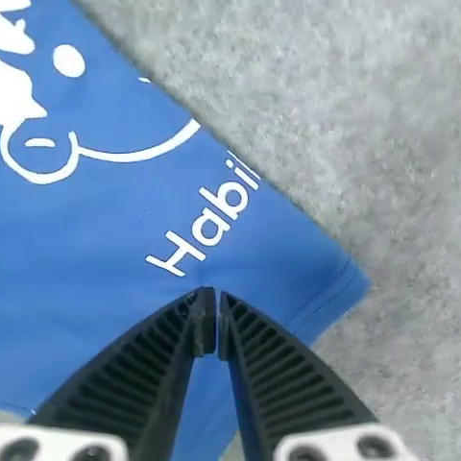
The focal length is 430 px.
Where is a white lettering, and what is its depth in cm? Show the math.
Location: (203, 226)
Endpoints: (196, 219), (221, 238)
Size in pixels = √((221 - 196)² + (238 - 219)²) = 31 px
Real size ≈ 1.5 cm
Distance from the camera = focal length × real size / size in pixels = 430 × 1.5 / 31 = 20.8 cm
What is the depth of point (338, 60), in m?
0.195
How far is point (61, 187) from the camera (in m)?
0.179
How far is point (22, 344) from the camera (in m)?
0.190
